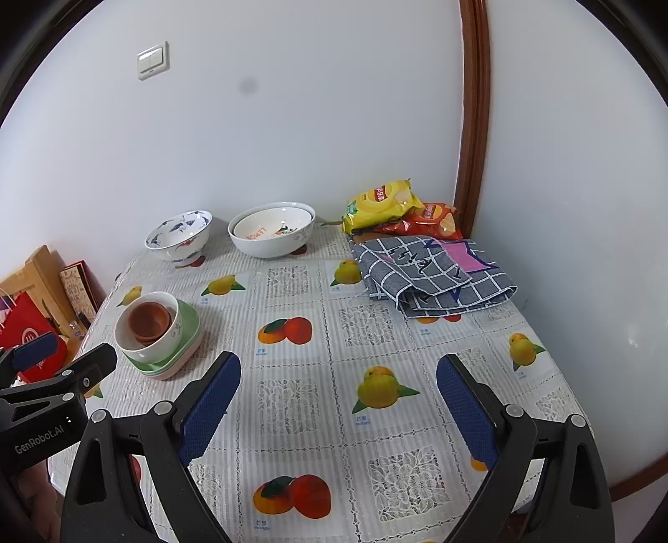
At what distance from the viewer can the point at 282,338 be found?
1.216 ft

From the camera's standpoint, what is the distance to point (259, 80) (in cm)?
42.6

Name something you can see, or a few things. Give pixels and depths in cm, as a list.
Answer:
- white bowl (157, 349): 27.1 cm
- folded grey checked cloth (434, 272): 44.1 cm
- blue-patterned bowl (179, 235): 56.9 cm

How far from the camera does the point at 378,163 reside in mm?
602

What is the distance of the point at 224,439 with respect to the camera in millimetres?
246

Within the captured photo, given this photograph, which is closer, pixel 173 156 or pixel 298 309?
pixel 298 309

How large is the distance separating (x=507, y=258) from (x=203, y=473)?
0.735 metres

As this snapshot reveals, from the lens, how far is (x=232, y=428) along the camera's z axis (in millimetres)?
257

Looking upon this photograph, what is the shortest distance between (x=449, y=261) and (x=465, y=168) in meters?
0.346

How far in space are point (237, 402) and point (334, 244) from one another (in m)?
0.391

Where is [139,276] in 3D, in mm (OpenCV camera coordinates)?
(-497, -21, 499)

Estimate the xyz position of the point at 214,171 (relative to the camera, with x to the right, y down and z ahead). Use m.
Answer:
(-0.308, -0.283, 0.539)

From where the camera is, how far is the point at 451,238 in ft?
1.663

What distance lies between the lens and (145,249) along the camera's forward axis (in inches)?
23.54

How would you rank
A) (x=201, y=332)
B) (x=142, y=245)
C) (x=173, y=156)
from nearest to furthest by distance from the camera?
(x=201, y=332) → (x=173, y=156) → (x=142, y=245)

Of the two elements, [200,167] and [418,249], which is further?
[200,167]

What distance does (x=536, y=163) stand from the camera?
385 millimetres

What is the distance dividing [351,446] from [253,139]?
2.059 feet
